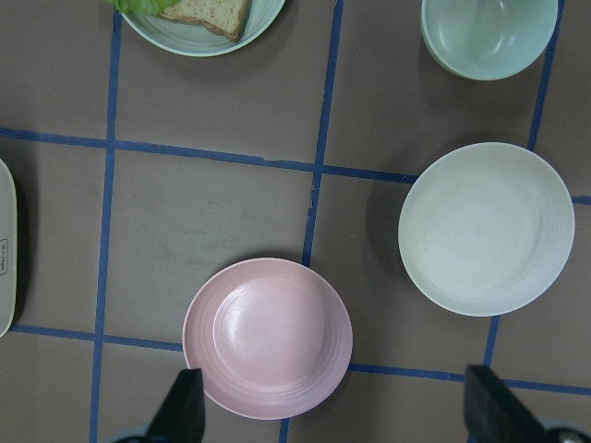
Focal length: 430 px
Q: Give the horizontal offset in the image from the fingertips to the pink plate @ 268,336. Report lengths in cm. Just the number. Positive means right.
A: -5.2
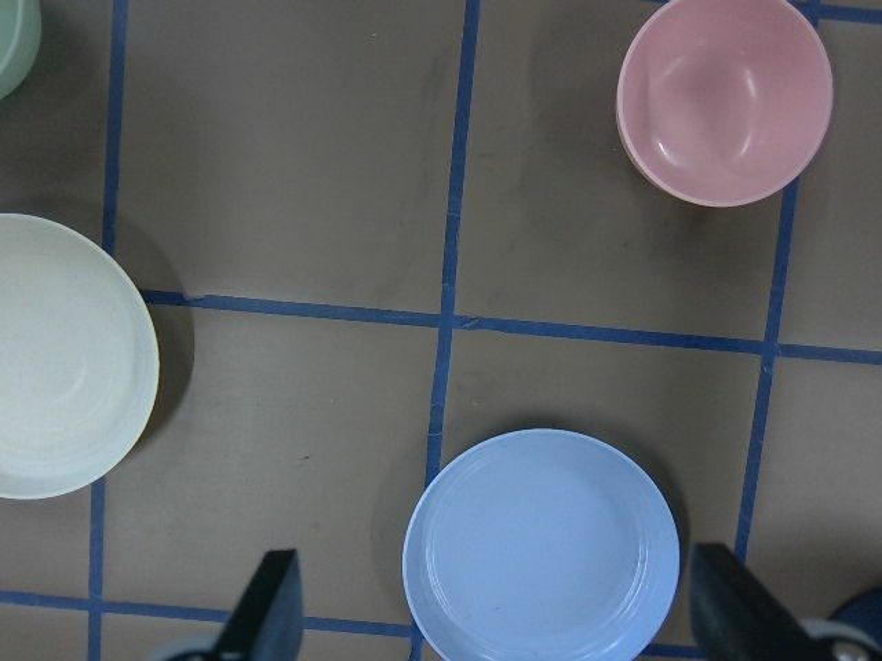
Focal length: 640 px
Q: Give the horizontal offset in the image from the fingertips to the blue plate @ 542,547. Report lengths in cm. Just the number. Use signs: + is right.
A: +6.1
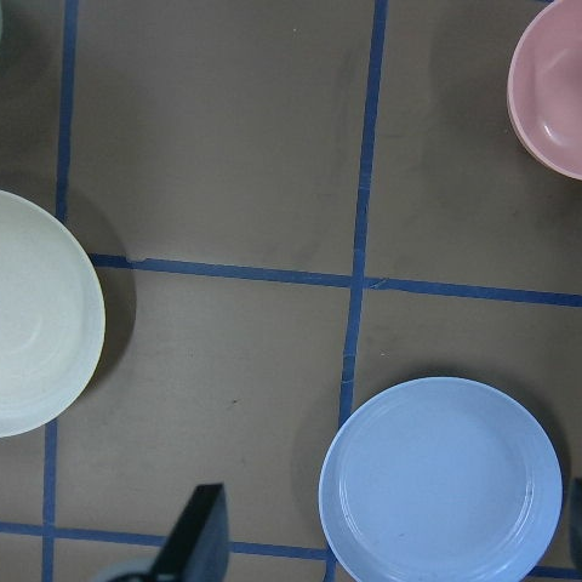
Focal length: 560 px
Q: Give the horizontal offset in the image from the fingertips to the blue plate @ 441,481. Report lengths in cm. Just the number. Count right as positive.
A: +6.3
